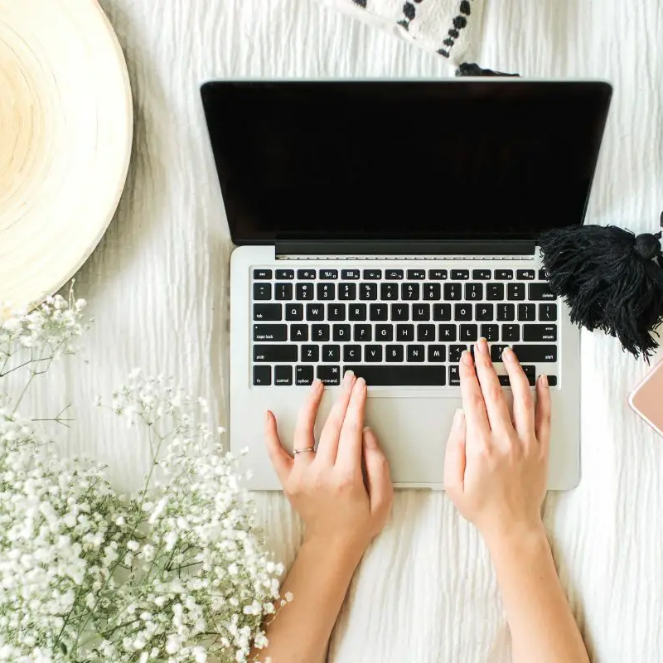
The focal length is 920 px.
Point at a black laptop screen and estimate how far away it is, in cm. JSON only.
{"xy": [405, 157], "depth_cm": 76.0}
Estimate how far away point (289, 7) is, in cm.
80.0
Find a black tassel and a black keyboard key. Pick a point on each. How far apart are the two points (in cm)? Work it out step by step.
Black tassel: at (614, 282), depth: about 77.4 cm
Black keyboard key: at (400, 375), depth: about 81.3 cm
Offset across the image: about 19.7 cm
Depth offset = 81.3 - 77.4 = 3.9 cm
Straight-line distance = sqrt(offset across the image^2 + depth offset^2) = sqrt(19.7^2 + 3.9^2) = 20.1 cm
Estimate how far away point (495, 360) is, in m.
0.819
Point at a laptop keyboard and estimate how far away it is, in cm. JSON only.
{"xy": [397, 323], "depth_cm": 80.8}
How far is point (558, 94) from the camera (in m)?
0.721
